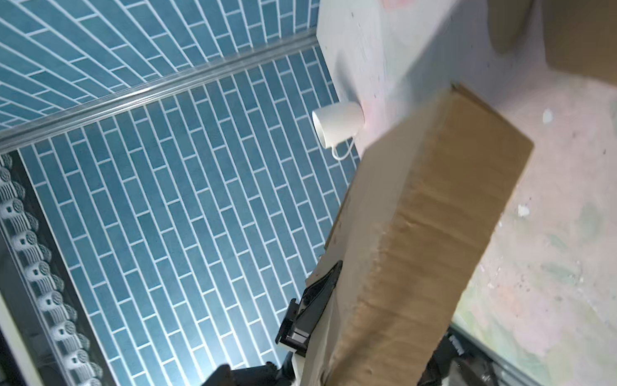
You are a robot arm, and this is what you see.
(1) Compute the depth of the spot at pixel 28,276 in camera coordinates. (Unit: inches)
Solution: Approx. 31.5 in
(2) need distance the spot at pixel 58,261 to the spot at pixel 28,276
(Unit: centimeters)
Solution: Approx. 7.8 cm
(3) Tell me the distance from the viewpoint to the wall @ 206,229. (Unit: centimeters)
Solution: Approx. 81.5 cm
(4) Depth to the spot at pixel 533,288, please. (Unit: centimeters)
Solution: Approx. 28.6 cm
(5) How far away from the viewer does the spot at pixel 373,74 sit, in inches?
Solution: Approx. 20.7 in
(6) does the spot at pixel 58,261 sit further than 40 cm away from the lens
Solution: Yes
